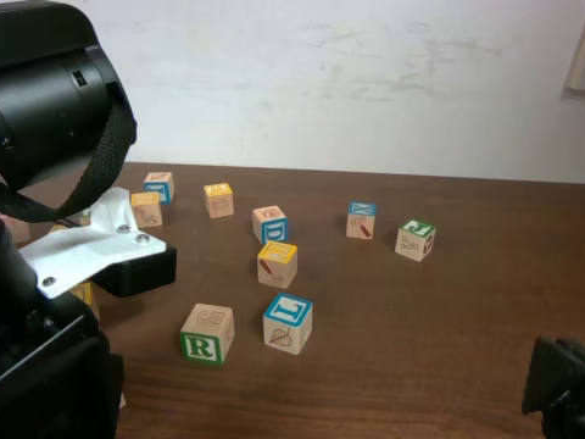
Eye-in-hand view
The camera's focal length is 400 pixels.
The depth of the spot at (x=462, y=146) is 59.0 cm.
Of the spot at (x=243, y=353) and the spot at (x=560, y=22), the shallower in depth is the spot at (x=243, y=353).
Seen from the camera, the spot at (x=418, y=276) lies at a depth of 39.6 cm.
In this photo, of the spot at (x=137, y=166) and the spot at (x=531, y=277), the one closer to the camera is the spot at (x=531, y=277).
The spot at (x=171, y=111) sits 60.0 cm from the camera.
The vector from the spot at (x=137, y=166) to the spot at (x=462, y=146) has a length of 50.4 cm.
